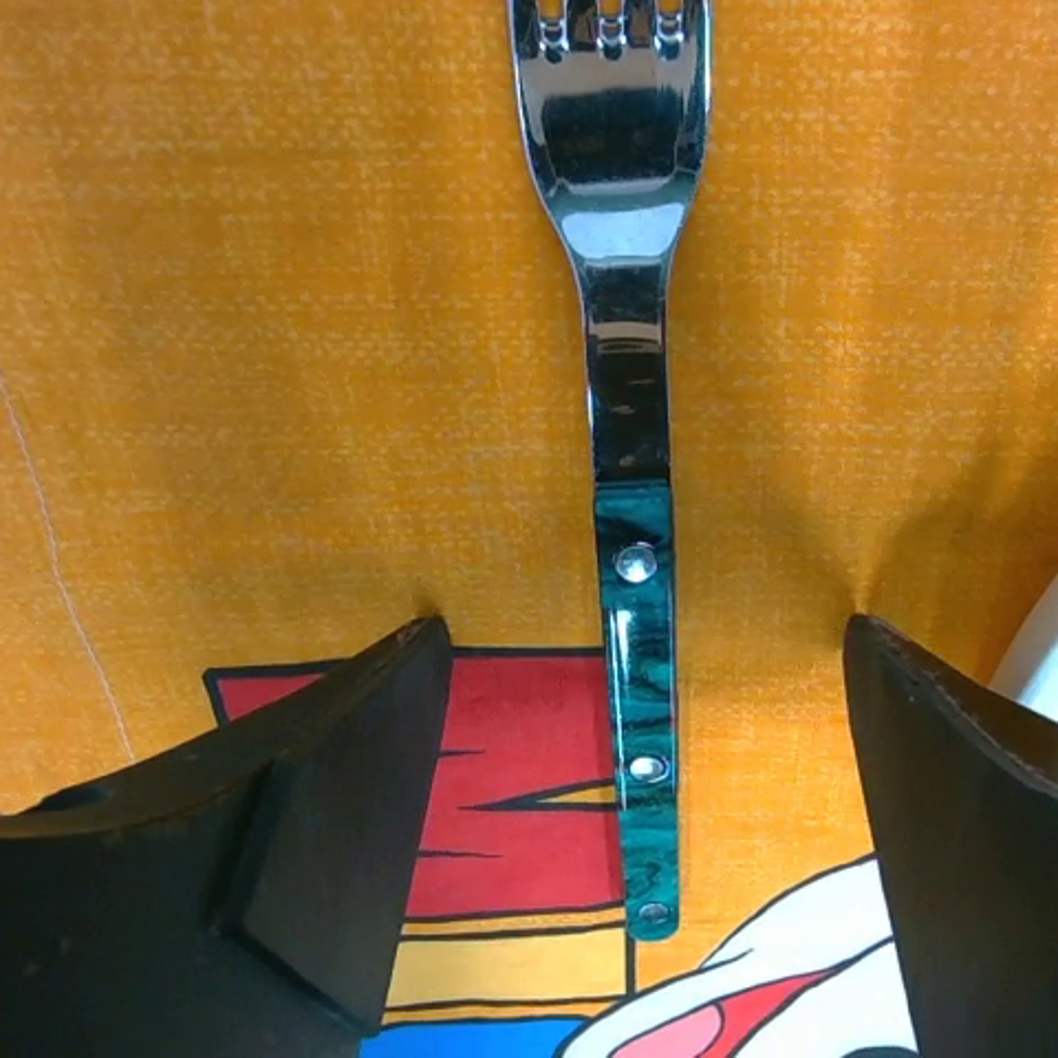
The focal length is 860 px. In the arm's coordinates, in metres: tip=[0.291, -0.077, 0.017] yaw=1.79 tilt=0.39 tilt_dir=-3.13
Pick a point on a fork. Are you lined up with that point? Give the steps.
Fork: at (613, 71)
Spot straight below the gripper: (642, 641)
Offset right in the picture ≈ -0.003 m
Offset up in the picture ≈ 0.087 m
Picture right, in the arm's axes = (cos(yaw), sin(yaw)) = (cos(1.79), sin(1.79)) = (-0.217, 0.976)
Picture up, in the arm's axes = (-sin(yaw), cos(yaw)) = (-0.976, -0.217)
Move = offset right × picture right + offset up × picture up = -0.003 × (-0.217, 0.976) + 0.087 × (-0.976, -0.217) = (-0.084, -0.022) m
Goal = tip + move = (0.291, -0.077) + (-0.084, -0.022) = (0.207, -0.099) m
Distance to move = √((-0.084)² + (-0.022)²) = 0.087 m
Lined up (within 0.02 m)? 0.087 ≥ 0.02, so no
